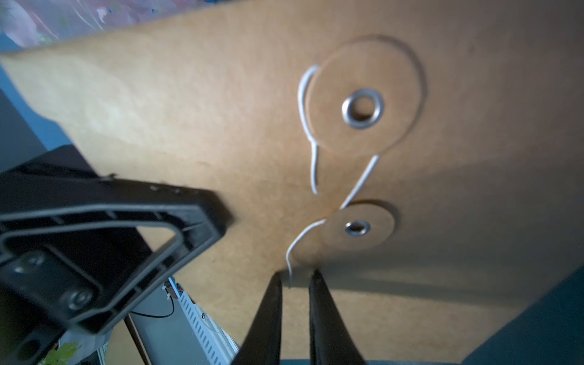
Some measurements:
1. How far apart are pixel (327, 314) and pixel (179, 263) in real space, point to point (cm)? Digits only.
5.4
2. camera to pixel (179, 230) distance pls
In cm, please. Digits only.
6.4
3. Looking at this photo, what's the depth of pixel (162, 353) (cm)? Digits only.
49.7
